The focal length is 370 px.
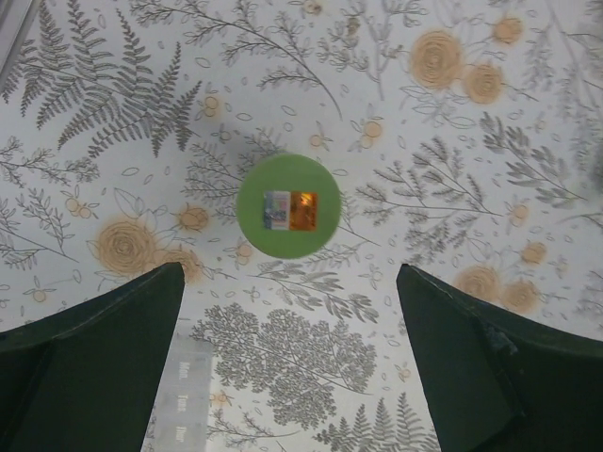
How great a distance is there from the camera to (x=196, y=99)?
25.7cm

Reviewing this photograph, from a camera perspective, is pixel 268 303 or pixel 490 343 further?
pixel 268 303

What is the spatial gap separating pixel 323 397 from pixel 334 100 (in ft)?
0.795

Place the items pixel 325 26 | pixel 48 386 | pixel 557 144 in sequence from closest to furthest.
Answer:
1. pixel 48 386
2. pixel 325 26
3. pixel 557 144

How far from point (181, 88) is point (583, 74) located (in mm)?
295

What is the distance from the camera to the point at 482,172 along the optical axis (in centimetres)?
28.3

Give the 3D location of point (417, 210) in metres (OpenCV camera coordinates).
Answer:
(0.096, -0.015, 0.286)

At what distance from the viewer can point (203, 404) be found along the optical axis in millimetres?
307

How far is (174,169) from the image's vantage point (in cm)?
26.6

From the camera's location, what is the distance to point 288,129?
26.6 cm

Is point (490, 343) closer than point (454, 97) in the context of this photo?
Yes

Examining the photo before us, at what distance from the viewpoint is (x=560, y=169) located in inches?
11.29

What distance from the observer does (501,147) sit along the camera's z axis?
0.280m

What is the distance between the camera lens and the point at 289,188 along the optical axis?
0.552ft

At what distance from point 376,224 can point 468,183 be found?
78mm

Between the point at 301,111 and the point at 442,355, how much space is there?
0.202 metres

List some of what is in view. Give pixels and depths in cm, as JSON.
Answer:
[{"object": "green bottle", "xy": [289, 205], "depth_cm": 17.0}]

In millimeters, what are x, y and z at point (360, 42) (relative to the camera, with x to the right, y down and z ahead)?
(46, -131, 257)
